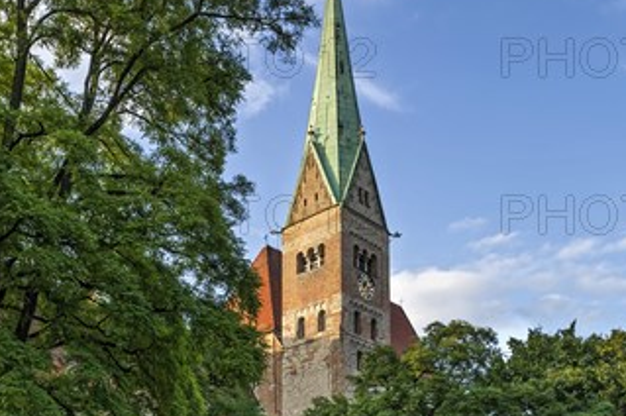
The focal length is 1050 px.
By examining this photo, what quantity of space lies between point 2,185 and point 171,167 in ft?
14.3

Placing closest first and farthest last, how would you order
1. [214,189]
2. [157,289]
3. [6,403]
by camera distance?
1. [6,403]
2. [157,289]
3. [214,189]

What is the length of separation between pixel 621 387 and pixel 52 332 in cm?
2811

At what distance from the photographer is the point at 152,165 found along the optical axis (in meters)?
18.9

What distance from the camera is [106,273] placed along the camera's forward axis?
639 inches

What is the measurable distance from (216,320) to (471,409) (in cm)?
2379

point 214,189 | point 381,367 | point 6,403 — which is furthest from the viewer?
point 381,367

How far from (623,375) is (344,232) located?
31911 mm

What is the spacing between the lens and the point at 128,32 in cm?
1969

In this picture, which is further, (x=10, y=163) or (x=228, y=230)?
(x=228, y=230)

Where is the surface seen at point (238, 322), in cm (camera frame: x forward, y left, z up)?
(1980, 141, -217)

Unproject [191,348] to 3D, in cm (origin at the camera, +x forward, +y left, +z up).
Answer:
(1833, 214, -246)

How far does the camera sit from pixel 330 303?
227 ft

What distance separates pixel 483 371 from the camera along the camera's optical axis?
4271 cm

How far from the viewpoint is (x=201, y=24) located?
2090cm

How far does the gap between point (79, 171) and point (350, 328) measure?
5260 centimetres

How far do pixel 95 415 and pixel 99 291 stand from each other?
2312mm

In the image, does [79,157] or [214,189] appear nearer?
[79,157]

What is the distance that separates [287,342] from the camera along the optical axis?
71513 millimetres

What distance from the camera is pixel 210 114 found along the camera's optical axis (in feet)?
71.4

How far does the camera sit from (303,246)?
7303 centimetres

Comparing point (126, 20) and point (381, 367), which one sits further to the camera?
point (381, 367)

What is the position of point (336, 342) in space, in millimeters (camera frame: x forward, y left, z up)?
(67638, -1520, -8695)
